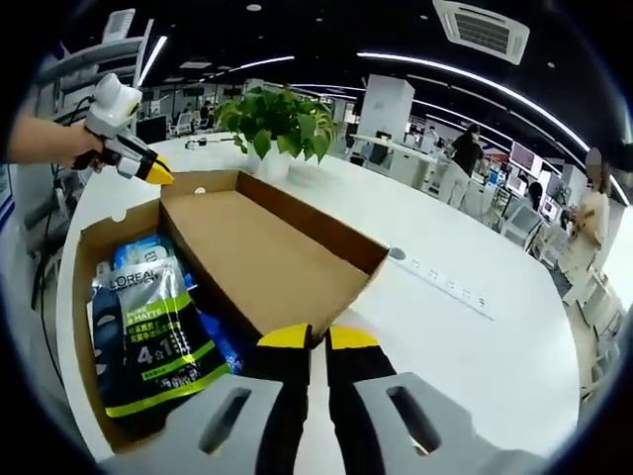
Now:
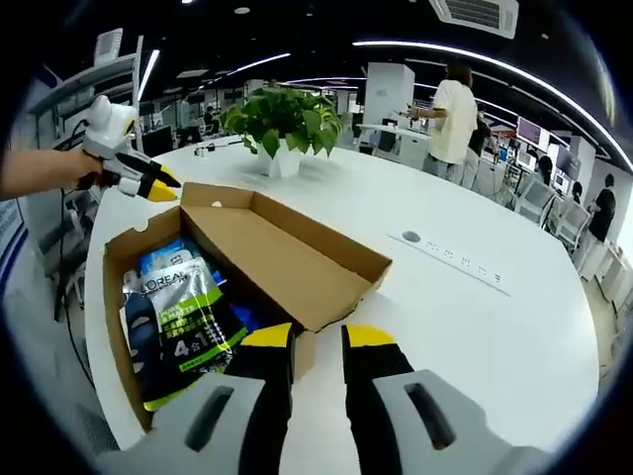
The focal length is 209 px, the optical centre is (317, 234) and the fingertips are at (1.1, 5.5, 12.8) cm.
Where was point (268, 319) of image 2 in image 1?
[235, 333]
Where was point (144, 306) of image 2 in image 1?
[112, 303]
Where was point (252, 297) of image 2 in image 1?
[221, 307]
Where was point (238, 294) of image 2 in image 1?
[207, 302]
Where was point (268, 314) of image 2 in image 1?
[235, 328]
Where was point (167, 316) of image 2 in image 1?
[133, 317]
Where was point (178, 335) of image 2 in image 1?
[142, 339]
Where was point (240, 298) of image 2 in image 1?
[209, 307]
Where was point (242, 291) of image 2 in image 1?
[212, 299]
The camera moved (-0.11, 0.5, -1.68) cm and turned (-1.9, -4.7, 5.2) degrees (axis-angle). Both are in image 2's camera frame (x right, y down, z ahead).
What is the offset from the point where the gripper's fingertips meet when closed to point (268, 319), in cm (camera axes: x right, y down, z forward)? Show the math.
In image 1: (235, 333)
Lens distortion: too large to triangulate
Depth ≈ 17.1 cm
Right of the camera ≈ -4.3 cm
Down from the camera ≈ 7.6 cm
From the fingertips = (right, down, depth) − fingertips = (-4.3, 7.6, 17.1) − (1.1, 5.5, 12.8) = (-5.4, 2.1, 4.3) cm
Between the fingers? no
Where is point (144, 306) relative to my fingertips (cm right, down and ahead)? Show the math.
In image 1: (112, 303)
Lens distortion: too large to triangulate
Depth ≈ 15.1 cm
Right of the camera ≈ -17.9 cm
Down from the camera ≈ 7.5 cm
From the fingertips = (right, down, depth) − fingertips = (-17.9, 7.5, 15.1) − (1.1, 5.5, 12.8) = (-19.0, 2.0, 2.3) cm
Between the fingers? no
